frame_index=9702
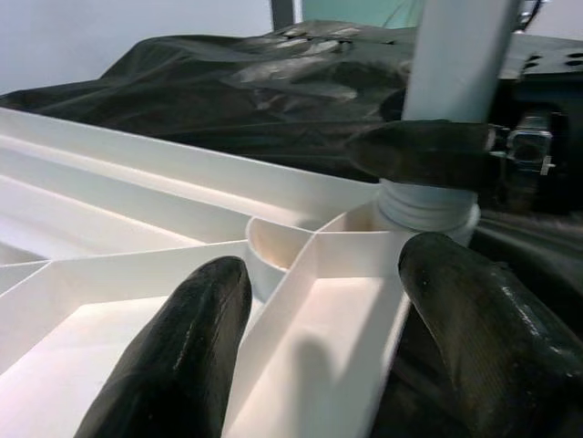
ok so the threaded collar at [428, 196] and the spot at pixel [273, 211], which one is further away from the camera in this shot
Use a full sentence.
In this photo, of the threaded collar at [428, 196] and the spot at pixel [273, 211], the more distant one is the spot at pixel [273, 211].
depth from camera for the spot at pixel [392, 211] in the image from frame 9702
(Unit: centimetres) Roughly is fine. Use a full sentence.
The camera is separated from the spot at pixel [392, 211] in the image from frame 9702 by 19cm.
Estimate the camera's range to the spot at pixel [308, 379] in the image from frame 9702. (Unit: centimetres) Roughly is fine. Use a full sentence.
Relative to the camera, the spot at pixel [308, 379] in the image from frame 9702 sits at a depth of 15cm.
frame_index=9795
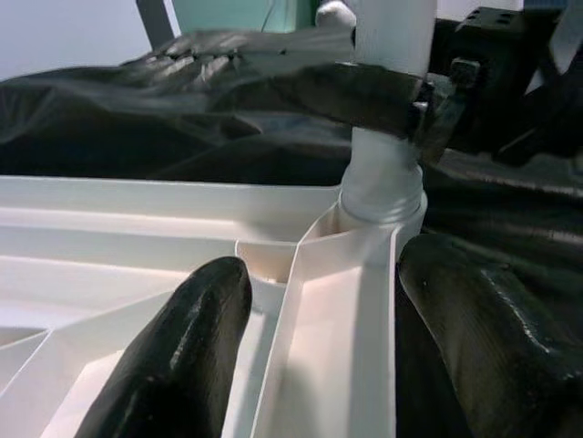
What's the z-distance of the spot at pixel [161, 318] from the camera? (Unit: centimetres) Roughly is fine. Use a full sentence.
The depth at the spot at pixel [161, 318] is 7cm.
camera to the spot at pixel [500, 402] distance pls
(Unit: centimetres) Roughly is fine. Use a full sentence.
The z-distance from the camera to the spot at pixel [500, 402] is 6cm.
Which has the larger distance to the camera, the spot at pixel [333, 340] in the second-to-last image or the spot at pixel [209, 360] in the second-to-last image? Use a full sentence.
In terms of distance to the camera, between the spot at pixel [333, 340] in the second-to-last image and the spot at pixel [209, 360] in the second-to-last image the larger belongs to the spot at pixel [333, 340] in the second-to-last image.
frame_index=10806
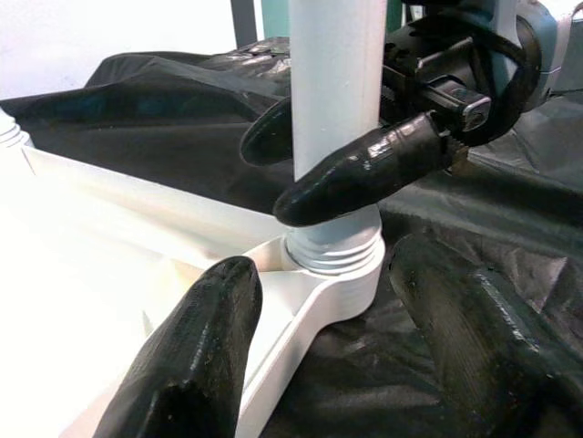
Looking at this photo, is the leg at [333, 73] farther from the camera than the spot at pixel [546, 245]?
No
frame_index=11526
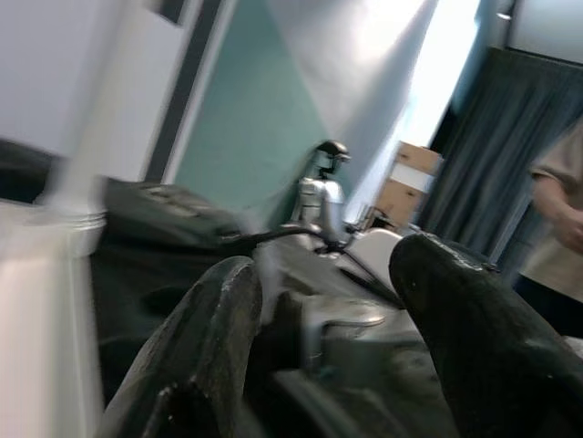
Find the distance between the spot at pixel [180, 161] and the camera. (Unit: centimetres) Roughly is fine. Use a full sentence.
The spot at pixel [180, 161] lies at roughly 90cm from the camera.
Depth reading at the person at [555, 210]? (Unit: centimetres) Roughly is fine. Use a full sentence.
The distance from the camera to the person at [555, 210] is 105cm.
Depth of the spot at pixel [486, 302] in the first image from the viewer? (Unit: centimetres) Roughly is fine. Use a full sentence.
Measured from the camera, the spot at pixel [486, 302] in the first image is 7cm away.
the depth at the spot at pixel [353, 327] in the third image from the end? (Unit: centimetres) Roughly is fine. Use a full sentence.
Along the camera's viewing axis, the spot at pixel [353, 327] in the third image from the end is 17cm out.
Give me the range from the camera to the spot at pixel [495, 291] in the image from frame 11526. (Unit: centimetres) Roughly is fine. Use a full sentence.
The spot at pixel [495, 291] in the image from frame 11526 lies at roughly 7cm from the camera.
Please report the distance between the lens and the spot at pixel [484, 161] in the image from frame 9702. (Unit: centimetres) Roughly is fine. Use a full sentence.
The camera is separated from the spot at pixel [484, 161] in the image from frame 9702 by 14cm.
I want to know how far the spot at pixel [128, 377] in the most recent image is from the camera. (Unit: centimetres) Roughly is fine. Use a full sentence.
The distance between the camera and the spot at pixel [128, 377] in the most recent image comes out to 6cm.
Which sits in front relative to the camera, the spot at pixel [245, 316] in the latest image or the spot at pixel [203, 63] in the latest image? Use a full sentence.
Between the spot at pixel [245, 316] in the latest image and the spot at pixel [203, 63] in the latest image, the lens is nearest to the spot at pixel [245, 316] in the latest image.
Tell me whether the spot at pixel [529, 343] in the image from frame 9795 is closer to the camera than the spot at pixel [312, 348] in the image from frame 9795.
Yes
